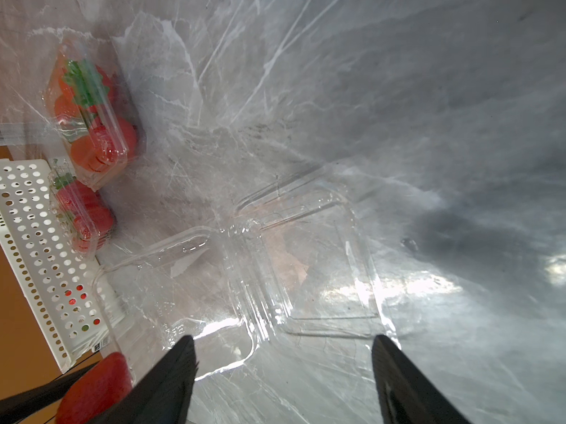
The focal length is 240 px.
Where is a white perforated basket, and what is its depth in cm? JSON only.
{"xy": [54, 274], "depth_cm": 38.1}
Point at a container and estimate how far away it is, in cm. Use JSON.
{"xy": [90, 110], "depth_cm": 20.1}
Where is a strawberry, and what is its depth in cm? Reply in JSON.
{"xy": [105, 385], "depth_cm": 14.8}
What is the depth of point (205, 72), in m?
0.164
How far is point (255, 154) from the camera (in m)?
0.158
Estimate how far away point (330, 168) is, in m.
0.131
